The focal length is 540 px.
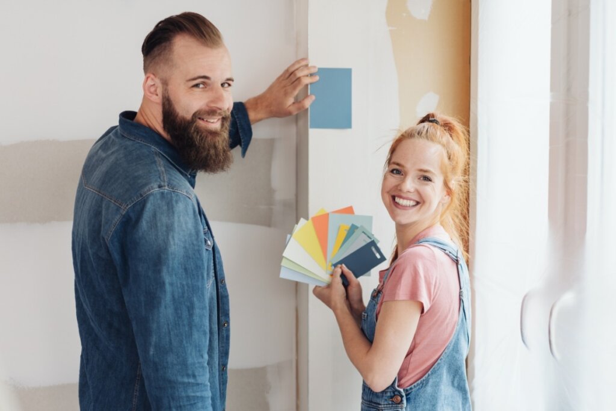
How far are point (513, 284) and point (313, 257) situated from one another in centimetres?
59

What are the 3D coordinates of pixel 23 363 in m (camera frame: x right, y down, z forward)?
(-1.01, 0.56, 1.91)

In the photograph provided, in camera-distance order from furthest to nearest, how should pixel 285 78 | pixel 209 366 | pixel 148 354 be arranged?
1. pixel 285 78
2. pixel 209 366
3. pixel 148 354

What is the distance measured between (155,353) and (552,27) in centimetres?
128

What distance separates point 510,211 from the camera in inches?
64.2

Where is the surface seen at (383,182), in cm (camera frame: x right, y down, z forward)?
(21, -7, 153)

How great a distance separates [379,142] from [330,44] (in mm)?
372

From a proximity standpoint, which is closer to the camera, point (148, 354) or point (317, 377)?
point (148, 354)

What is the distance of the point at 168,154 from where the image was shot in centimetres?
142

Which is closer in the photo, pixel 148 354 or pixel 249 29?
pixel 148 354

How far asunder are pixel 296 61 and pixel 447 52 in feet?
1.75

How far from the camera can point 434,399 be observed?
1.39m

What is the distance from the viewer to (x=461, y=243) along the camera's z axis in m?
1.68

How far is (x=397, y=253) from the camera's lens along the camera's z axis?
5.32 ft

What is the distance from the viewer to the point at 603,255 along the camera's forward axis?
1.22 meters

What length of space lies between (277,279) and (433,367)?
0.81 metres

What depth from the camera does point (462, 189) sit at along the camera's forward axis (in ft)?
5.92

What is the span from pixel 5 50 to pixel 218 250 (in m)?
1.06

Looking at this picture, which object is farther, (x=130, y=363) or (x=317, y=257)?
(x=317, y=257)

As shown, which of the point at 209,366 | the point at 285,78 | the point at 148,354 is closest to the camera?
the point at 148,354

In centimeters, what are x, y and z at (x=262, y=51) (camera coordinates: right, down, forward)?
(-17, -56, 197)

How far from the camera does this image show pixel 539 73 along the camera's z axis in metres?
1.48

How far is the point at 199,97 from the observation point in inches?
57.6
